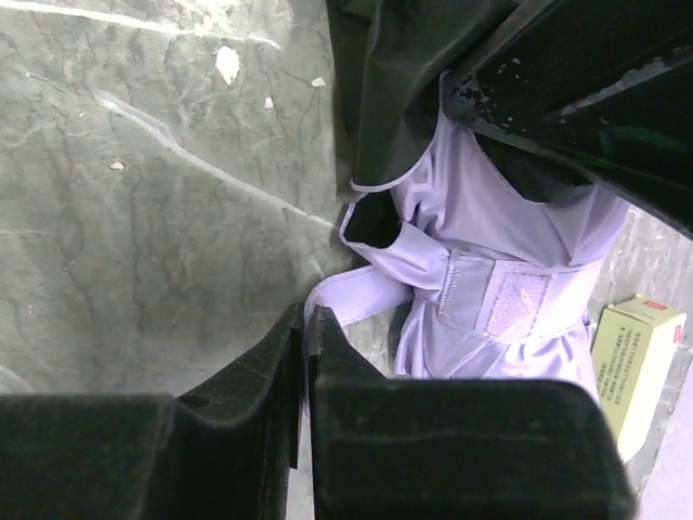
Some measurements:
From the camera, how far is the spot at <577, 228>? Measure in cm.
12.9 cm
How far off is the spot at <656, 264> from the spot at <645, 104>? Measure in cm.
33.5 cm
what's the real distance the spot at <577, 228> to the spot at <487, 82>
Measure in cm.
4.6 cm
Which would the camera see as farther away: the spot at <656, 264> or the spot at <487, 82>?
the spot at <656, 264>
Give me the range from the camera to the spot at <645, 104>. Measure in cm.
9.2 cm
